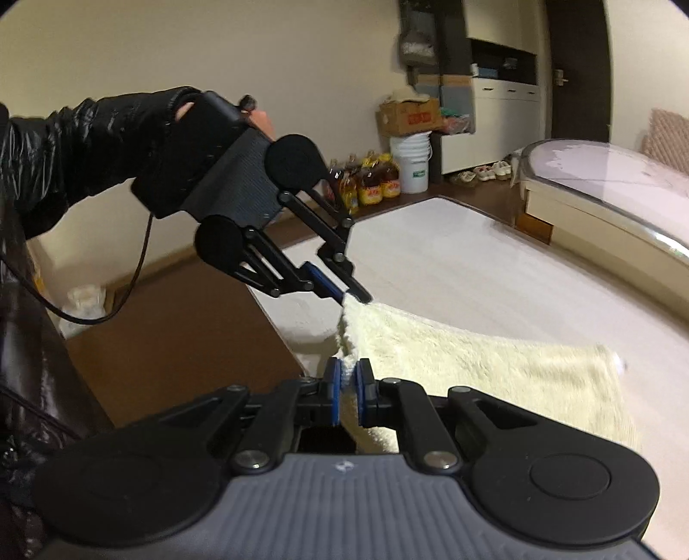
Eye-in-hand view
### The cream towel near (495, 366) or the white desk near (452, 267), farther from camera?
white desk

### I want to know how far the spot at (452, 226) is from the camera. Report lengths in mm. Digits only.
476

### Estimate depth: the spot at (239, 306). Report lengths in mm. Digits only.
1461

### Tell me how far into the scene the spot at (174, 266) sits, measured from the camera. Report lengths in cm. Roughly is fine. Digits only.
187

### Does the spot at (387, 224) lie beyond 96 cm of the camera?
No

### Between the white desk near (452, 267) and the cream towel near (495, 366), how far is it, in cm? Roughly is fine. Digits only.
16

